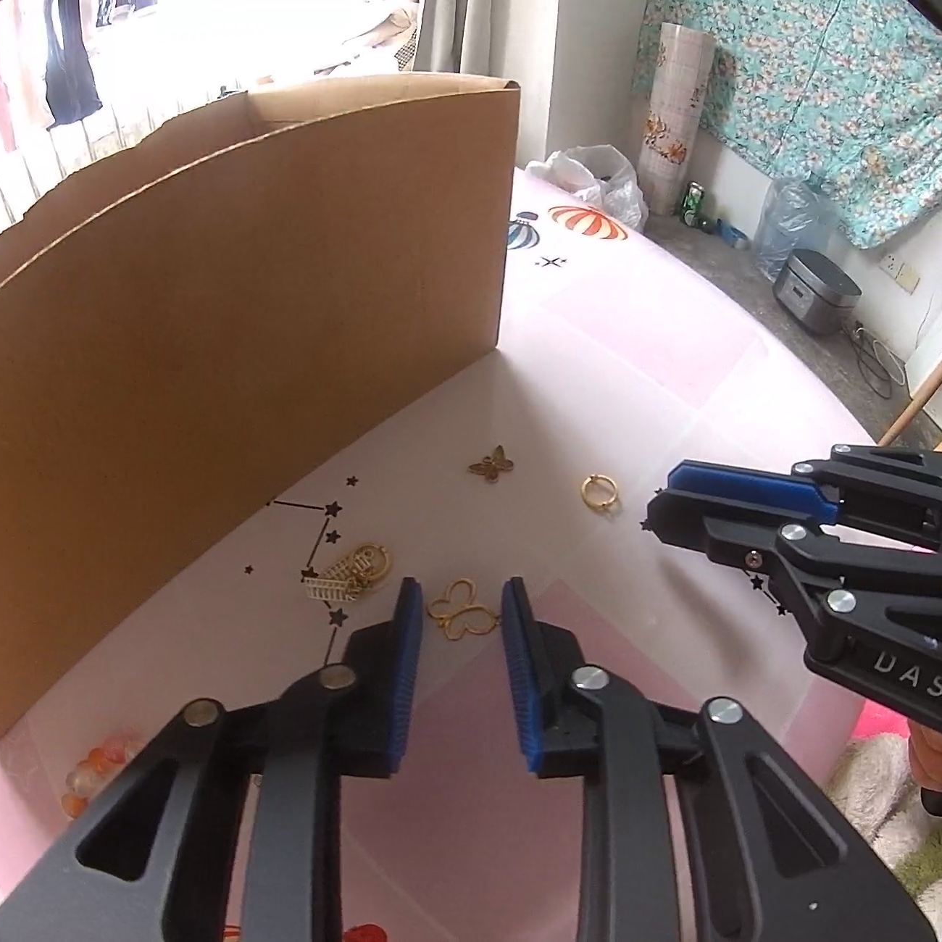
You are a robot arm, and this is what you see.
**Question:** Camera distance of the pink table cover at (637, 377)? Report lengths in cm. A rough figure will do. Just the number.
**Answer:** 19

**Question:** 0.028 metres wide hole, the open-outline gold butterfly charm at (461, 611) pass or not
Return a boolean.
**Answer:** True

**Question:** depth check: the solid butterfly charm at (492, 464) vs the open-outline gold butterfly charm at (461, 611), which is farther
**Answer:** solid butterfly charm

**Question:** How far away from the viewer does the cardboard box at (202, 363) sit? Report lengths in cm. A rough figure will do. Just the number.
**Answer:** 9

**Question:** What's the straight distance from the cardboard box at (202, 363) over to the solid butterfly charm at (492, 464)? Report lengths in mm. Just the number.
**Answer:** 104

